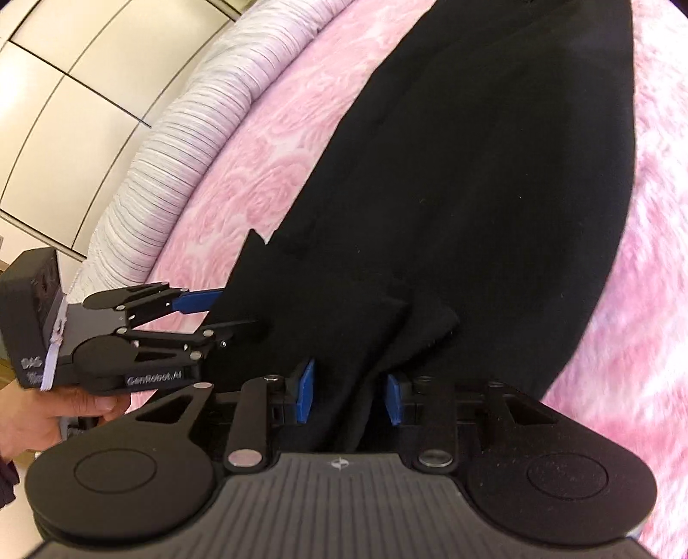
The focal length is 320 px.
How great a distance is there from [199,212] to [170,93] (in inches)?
56.90

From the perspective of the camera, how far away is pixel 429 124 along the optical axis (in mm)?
173

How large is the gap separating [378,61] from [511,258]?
1.033 ft

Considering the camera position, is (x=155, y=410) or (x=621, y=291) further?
(x=621, y=291)

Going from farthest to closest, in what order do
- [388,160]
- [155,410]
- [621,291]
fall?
1. [388,160]
2. [621,291]
3. [155,410]

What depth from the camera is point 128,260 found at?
51.1 centimetres

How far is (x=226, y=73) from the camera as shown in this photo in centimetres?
47.4

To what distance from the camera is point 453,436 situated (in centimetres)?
6.1

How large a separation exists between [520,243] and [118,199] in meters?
0.71

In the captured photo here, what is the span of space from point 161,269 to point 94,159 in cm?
141.3

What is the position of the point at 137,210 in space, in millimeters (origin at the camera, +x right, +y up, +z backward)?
(-389, 163, -498)

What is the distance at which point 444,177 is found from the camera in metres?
0.16

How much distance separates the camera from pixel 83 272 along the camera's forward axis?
1.932 ft

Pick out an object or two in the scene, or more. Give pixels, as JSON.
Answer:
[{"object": "trousers", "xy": [473, 172]}]

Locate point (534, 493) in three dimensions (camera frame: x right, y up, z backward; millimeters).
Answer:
(33, -34, -41)

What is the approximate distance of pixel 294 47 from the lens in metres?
0.50

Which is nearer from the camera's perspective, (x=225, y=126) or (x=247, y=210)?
(x=247, y=210)

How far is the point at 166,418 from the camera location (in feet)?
0.22
